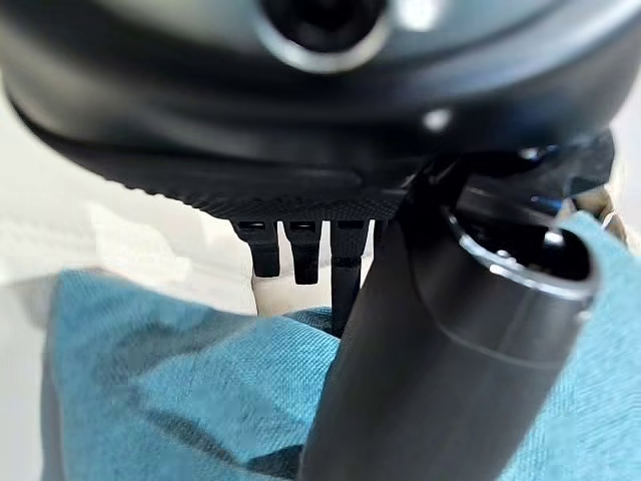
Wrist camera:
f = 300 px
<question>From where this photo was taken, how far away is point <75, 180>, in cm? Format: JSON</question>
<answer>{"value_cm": 15.8}</answer>
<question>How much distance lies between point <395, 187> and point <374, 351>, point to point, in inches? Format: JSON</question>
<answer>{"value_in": 1.6}</answer>
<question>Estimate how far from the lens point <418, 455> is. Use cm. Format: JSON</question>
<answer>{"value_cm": 7.3}</answer>
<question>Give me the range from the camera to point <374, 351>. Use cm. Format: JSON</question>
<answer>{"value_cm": 7.5}</answer>
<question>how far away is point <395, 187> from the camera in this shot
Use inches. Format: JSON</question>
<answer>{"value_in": 2.8}</answer>
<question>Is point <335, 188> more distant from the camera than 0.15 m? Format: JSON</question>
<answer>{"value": false}</answer>
